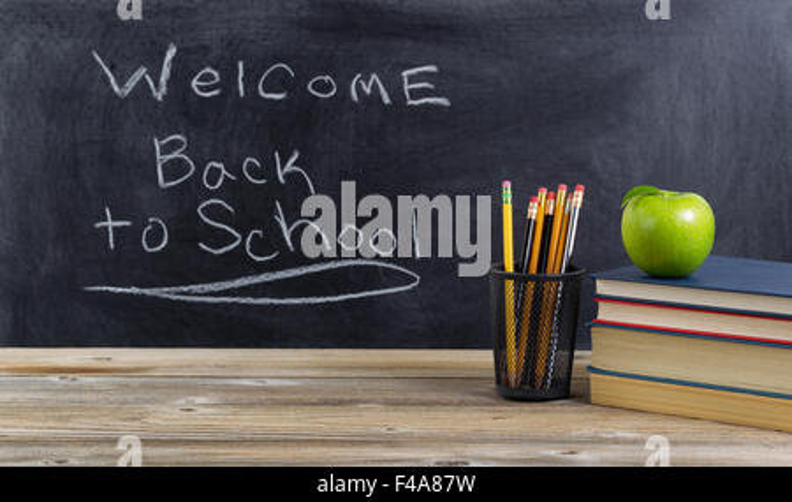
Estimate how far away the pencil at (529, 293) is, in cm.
158.2
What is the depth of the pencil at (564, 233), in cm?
158.1
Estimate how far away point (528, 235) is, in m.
1.591
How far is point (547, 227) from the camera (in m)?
1.585
